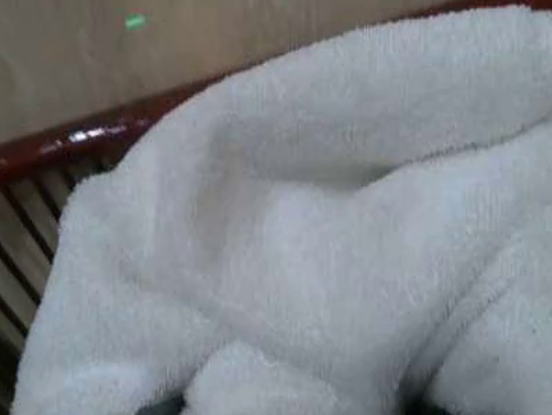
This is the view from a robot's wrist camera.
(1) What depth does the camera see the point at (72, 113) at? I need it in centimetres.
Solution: Approximately 22.7 centimetres.
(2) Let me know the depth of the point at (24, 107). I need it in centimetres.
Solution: Approximately 22.4 centimetres.
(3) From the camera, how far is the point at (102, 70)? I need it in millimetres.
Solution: Approximately 217 millimetres.
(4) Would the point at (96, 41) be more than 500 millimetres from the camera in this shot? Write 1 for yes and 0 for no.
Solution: 0
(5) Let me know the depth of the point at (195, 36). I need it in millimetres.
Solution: Approximately 211 millimetres.
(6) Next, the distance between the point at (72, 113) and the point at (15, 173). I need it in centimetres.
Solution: Approximately 3.7 centimetres.
